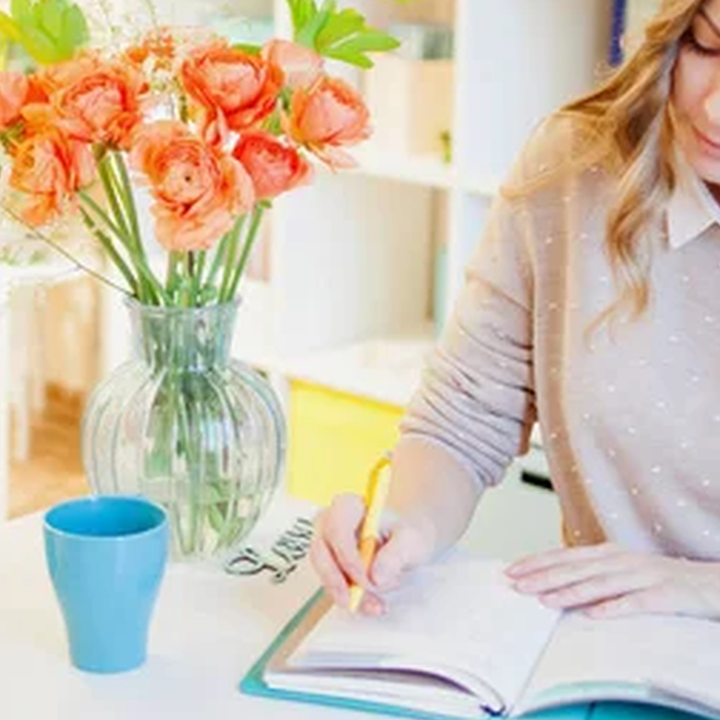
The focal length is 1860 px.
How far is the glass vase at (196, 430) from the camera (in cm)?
149.9
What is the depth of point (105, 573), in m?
1.29
